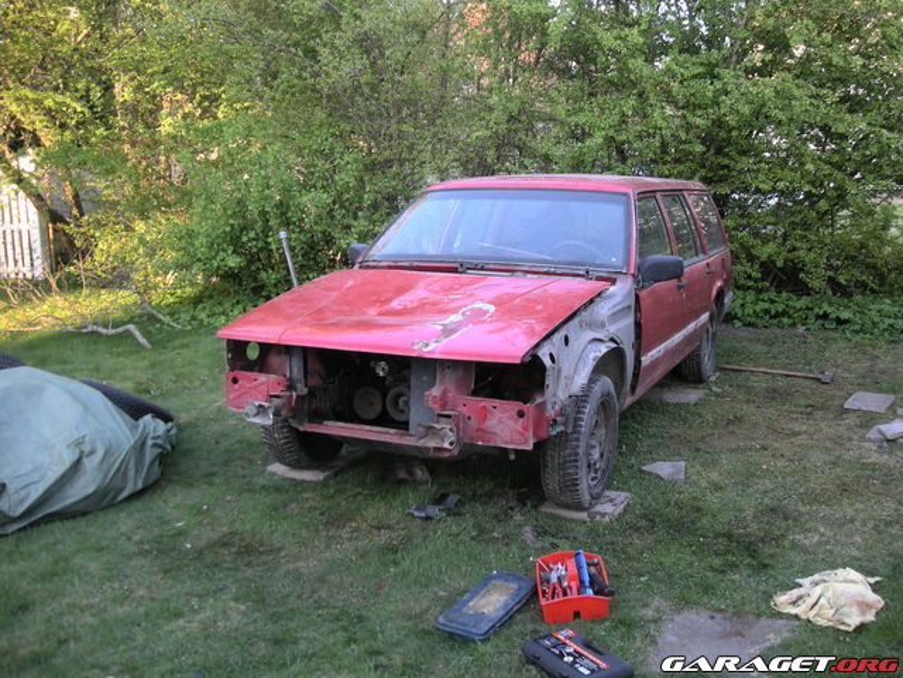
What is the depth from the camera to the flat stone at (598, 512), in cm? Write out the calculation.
Edge pixels: (540, 511), (631, 494)
True size across the view ~ 43.0 cm
Size in pixels = sqrt((631 - 540)**2 + (511 - 494)**2) = 93 px
Focal length ~ 910 px
Depth = focal length * true size / size in pixels = 910 * 43.0 / 93 = 420.8 cm
